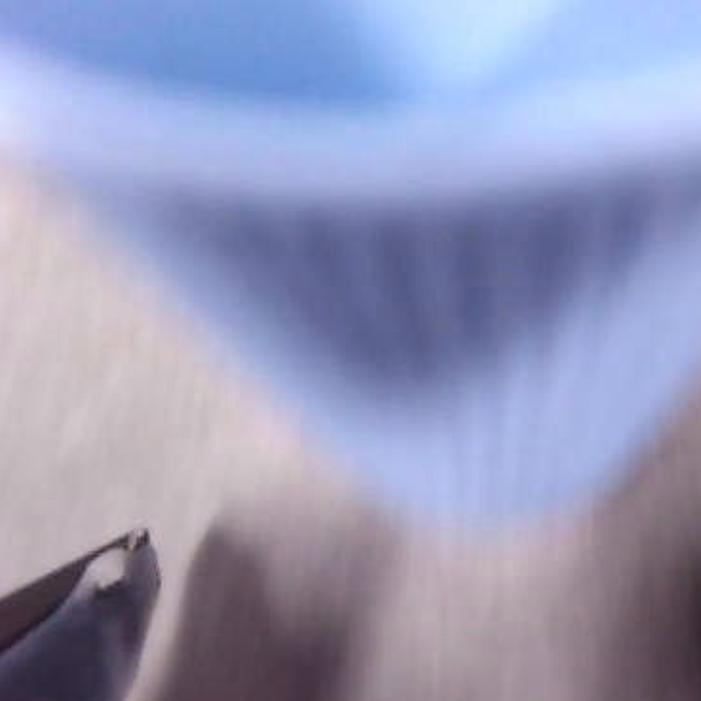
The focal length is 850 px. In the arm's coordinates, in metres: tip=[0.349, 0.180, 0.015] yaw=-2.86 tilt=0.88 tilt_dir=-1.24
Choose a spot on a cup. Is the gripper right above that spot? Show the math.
Cup: pixel (456, 318)
Going straight down, the gripper lands at: (452, 560)
Offset right in the picture ≈ 0.003 m
Offset up in the picture ≈ 0.017 m
Picture right, in the arm's axes = (cos(yaw), sin(yaw)) = (cos(-2.86), sin(-2.86)) = (-0.961, -0.278)
Picture up, in the arm's axes = (-sin(yaw), cos(yaw)) = (0.278, -0.961)
Move = offset right × picture right + offset up × picture up = 0.003 × (-0.961, -0.278) + 0.017 × (0.278, -0.961) = (0.002, -0.017) m
New position = tip + move = (0.349, 0.180) + (0.002, -0.017) = (0.351, 0.163) m
Distance to move = √(0.002² + (-0.017)²) = 0.017 m
Lined up (within 0.02 m)? 0.017 < 0.02, so yes
